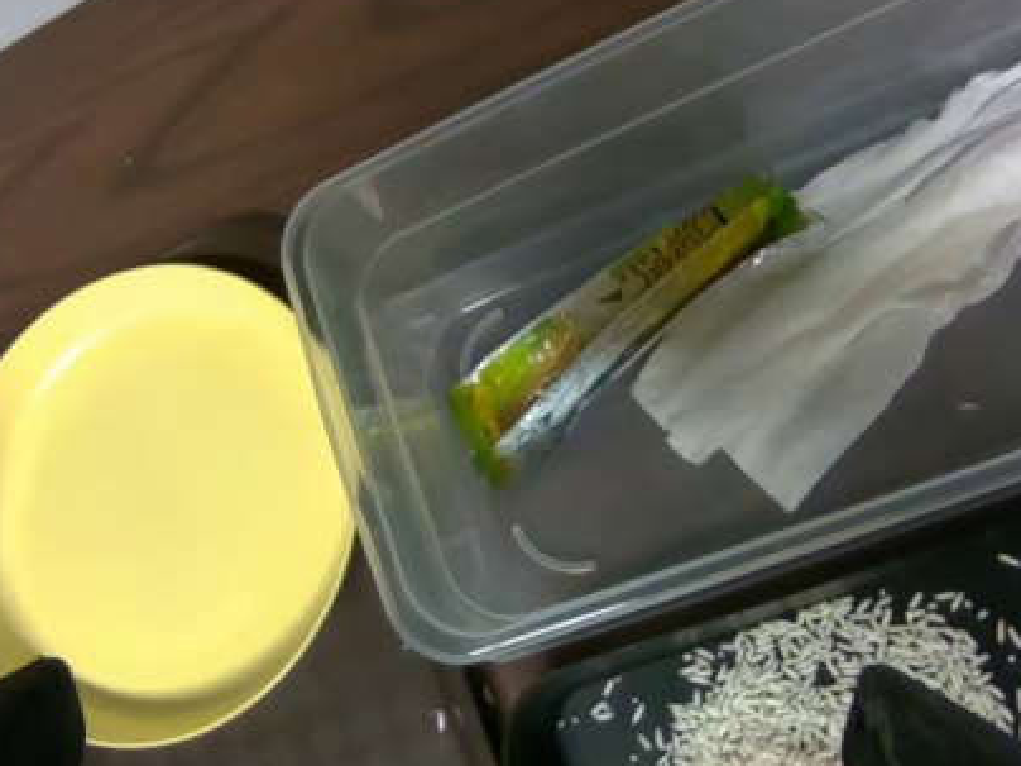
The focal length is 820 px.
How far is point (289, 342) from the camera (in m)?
0.32
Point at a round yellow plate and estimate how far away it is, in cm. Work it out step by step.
Pixel: (147, 519)
Edge pixels: (76, 294), (201, 731)
Size in the image = sqrt((201 - 76)^2 + (731 - 294)^2) = 455 px
Physical size: about 18.6 cm
Distance from the camera = focal length * physical size / size in the image = 820 * 18.6 / 455 = 33.5 cm
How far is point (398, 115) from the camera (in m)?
0.34
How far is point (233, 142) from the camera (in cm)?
35.8
